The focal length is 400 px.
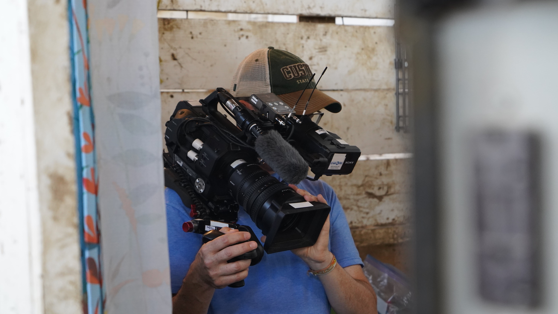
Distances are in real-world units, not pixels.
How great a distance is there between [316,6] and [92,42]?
1805 millimetres

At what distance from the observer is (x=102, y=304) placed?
0.34 meters

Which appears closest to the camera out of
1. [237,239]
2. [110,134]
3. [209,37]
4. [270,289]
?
[110,134]

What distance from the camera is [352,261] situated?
1.18 meters

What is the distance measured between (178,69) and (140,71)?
4.98 ft

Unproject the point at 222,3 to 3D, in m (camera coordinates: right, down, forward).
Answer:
(-0.27, -0.72, 1.87)

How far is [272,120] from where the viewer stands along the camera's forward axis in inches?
37.3

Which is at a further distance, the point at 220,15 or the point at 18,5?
the point at 220,15

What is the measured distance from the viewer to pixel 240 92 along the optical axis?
1.24 metres

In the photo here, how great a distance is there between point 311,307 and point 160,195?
78 cm

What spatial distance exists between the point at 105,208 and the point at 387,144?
1997 mm

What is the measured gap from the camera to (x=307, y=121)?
104 cm

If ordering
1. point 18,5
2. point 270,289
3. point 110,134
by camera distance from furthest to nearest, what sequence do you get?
point 270,289 → point 110,134 → point 18,5

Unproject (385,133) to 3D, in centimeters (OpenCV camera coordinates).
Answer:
(59, -13, 220)

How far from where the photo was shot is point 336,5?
2.03 metres

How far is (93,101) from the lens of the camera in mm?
360

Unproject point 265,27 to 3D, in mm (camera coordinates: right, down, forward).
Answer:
(-68, -633, 1937)

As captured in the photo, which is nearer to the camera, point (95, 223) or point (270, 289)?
point (95, 223)

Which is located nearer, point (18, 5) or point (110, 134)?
point (18, 5)

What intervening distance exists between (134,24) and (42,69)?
118mm

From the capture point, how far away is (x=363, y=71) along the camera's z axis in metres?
2.13

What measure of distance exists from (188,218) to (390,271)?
1066 mm

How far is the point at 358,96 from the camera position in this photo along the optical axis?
2131 millimetres
